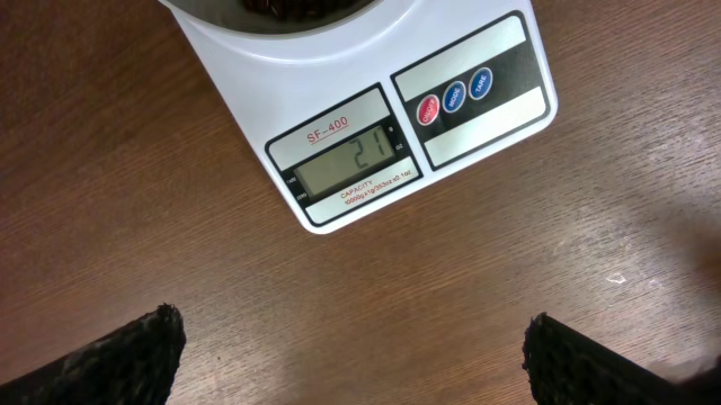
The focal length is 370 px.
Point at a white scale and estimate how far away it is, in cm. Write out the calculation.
Pixel: (376, 99)
Endpoints: (234, 117), (553, 117)
Apparent size = 553 - 234 = 319 px
Actual size ≈ 16.6 cm
Distance from the camera = focal length * actual size / apparent size = 370 * 16.6 / 319 = 19.3 cm
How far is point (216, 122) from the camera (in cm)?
20.9
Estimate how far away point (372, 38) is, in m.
0.172
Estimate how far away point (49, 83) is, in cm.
20.5
